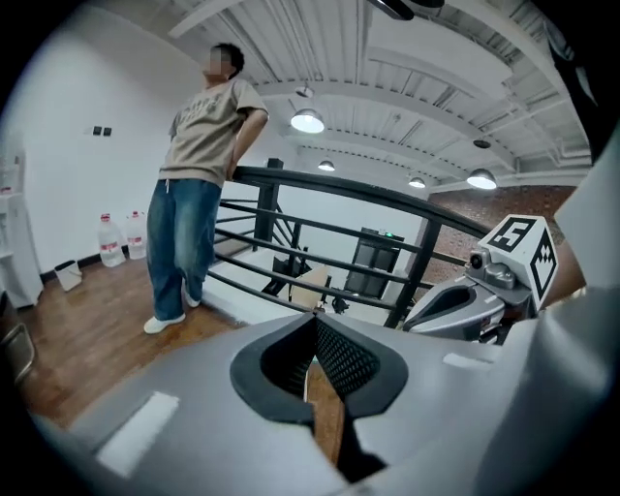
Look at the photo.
dist the person at pixel x=199, y=184 to the point at x=186, y=197?

roughly 0.072m

Which is more close to camera, the person at pixel x=199, y=184 or the point at x=340, y=358?

The point at x=340, y=358 is the nearer one.

Need depth of the point at x=198, y=221 from the camera.

0.490m or so.

For the point at x=197, y=181 and the point at x=199, y=283, whose distance to the camera is larger?

The point at x=199, y=283, by depth.

Give me the range from the camera to the point at x=186, y=197.

0.459m.

Using depth, how far is the point at x=353, y=356 from the point at x=198, y=221?

~0.658m

